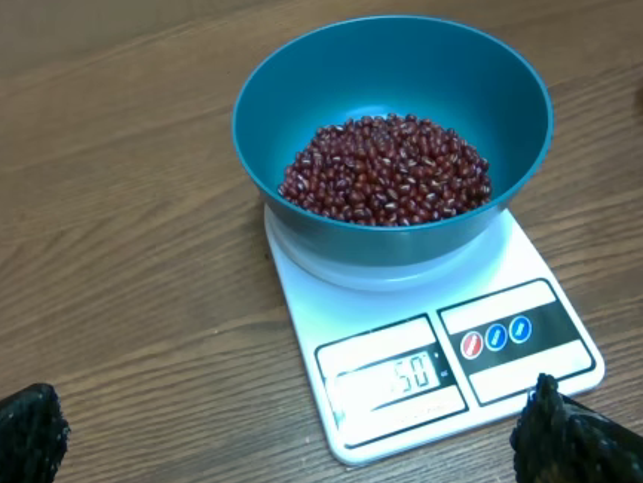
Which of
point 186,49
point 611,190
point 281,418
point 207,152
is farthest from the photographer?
point 186,49

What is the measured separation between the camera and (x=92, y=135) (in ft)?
1.41

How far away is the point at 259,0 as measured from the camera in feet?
1.77

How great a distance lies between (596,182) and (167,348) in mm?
318

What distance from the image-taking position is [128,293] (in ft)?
1.07

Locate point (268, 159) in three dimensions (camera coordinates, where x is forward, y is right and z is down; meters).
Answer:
(0.299, -0.033, -0.051)

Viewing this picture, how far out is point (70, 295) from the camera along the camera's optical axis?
0.33 m

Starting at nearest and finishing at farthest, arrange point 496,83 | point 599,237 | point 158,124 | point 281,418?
point 281,418 → point 496,83 → point 599,237 → point 158,124

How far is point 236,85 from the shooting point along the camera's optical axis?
45.2cm

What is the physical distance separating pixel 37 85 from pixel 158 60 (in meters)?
0.13

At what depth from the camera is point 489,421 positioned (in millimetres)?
252

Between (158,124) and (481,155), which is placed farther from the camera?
(158,124)

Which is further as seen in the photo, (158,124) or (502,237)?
(158,124)

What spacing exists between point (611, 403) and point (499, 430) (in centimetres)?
6.2

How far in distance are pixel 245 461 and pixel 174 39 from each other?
0.44m

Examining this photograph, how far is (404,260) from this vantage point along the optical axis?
0.25 meters

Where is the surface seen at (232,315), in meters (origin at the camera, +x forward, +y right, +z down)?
(0.311, -0.058, 0.048)

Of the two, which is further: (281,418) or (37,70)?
(37,70)

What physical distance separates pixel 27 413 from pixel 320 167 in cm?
24.7

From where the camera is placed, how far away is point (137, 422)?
27.5cm

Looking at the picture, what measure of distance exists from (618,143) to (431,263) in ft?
0.70

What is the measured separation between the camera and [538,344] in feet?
0.88

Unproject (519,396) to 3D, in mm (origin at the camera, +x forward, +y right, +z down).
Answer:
(256, 103, 81)
